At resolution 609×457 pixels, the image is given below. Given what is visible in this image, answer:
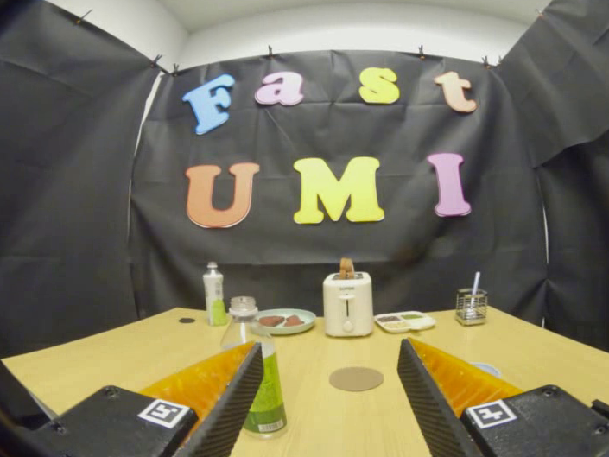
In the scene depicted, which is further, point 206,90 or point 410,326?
point 206,90

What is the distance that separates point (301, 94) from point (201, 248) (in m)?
0.847

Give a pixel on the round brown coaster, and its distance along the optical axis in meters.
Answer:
(356, 378), 0.400 meters

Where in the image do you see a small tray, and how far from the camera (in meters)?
[405,321], 0.665 meters

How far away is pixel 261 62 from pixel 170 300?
51.70 inches

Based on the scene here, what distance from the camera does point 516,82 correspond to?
86.0 cm

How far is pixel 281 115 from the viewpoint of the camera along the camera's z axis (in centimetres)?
109.4

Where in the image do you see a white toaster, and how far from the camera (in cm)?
(348, 304), 62.9 cm

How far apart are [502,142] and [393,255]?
0.786 m

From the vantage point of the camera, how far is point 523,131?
90.6 cm

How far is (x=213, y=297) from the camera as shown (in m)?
0.744

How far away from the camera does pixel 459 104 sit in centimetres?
99.9

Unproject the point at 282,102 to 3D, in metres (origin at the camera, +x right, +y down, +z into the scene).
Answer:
(-0.108, -0.625, 1.090)

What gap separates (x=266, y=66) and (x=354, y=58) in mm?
431

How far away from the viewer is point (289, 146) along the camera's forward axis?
107.9 centimetres

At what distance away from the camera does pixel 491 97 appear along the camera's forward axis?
3.163 ft

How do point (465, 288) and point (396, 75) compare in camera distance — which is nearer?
point (465, 288)

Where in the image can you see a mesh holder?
(471, 307)

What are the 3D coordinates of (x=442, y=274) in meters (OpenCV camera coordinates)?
(0.506, 0.194, 0.924)

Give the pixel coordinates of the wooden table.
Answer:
(336, 446)

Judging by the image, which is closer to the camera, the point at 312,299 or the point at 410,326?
the point at 410,326

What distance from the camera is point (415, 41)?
1088 millimetres

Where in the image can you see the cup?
(488, 368)
